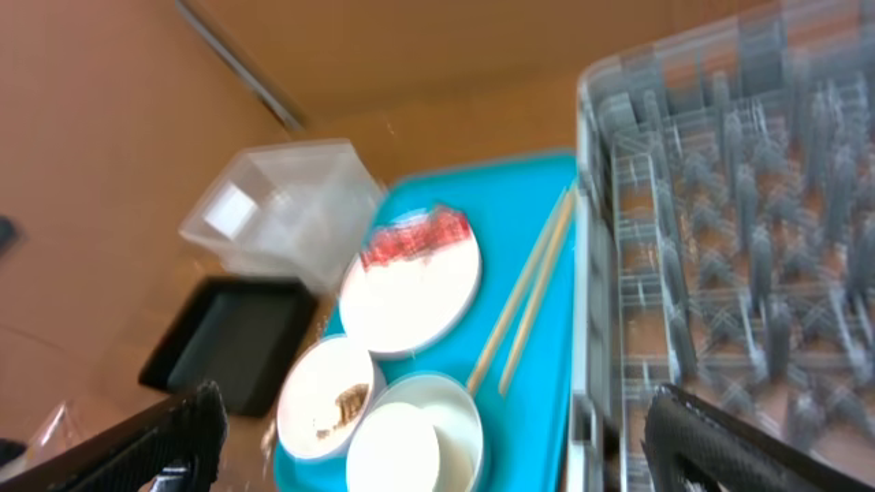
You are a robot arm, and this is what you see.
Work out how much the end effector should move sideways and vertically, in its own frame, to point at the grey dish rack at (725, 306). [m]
0.221 meters to the right / 0.111 meters down
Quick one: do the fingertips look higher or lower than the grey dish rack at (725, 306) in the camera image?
lower
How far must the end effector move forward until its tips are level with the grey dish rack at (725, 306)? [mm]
215 millimeters
